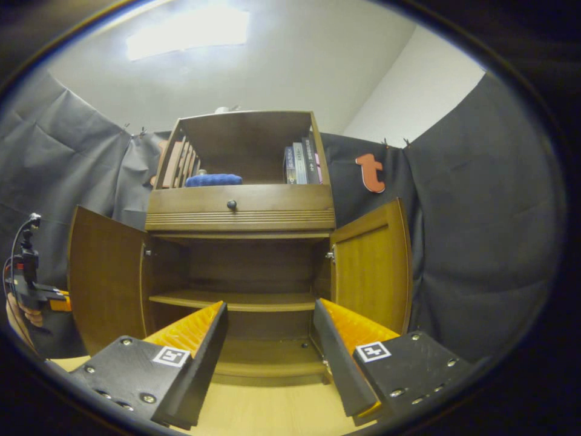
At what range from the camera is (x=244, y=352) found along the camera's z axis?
58.1 cm

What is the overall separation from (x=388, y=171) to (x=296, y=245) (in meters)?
0.834

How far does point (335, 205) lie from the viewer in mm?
991

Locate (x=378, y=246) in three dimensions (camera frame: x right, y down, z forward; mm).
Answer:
(152, 53, 306)

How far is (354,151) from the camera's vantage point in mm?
1126

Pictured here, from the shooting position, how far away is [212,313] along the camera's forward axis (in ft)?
0.384

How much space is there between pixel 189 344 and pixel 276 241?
543 millimetres

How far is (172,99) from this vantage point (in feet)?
5.181

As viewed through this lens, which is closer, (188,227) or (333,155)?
(188,227)

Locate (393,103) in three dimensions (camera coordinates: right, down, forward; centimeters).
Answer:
(110.8, -132.4, 146.2)

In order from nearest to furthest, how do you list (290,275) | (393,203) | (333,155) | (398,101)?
(393,203) → (290,275) → (333,155) → (398,101)

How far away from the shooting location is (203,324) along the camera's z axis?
3.87 inches

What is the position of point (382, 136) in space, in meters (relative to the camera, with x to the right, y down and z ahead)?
(0.971, -0.938, 1.679)

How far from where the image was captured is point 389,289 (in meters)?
0.258

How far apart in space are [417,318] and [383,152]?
1236 mm

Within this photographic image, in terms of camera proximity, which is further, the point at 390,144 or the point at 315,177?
the point at 390,144

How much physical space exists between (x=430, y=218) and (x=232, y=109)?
130.6 cm

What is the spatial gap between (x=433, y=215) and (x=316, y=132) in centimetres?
87.6

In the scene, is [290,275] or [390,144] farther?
[390,144]

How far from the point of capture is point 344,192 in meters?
1.020

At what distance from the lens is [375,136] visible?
180.9 centimetres

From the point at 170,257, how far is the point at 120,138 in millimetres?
876

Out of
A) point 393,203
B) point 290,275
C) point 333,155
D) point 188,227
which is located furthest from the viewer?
point 333,155
